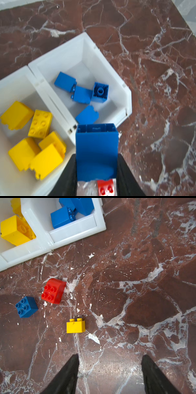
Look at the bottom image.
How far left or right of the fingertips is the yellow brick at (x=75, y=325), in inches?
Left by 2.4 inches

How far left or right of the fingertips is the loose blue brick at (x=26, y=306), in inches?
Left by 6.7 inches

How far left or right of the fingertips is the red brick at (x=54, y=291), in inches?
Left by 4.2 inches

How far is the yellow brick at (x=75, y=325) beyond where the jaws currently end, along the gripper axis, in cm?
Roughly 10.0 centimeters

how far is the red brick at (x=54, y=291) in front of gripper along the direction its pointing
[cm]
Roughly 13.9 centimeters

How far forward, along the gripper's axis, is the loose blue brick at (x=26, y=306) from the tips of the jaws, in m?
Roughly 0.137 meters

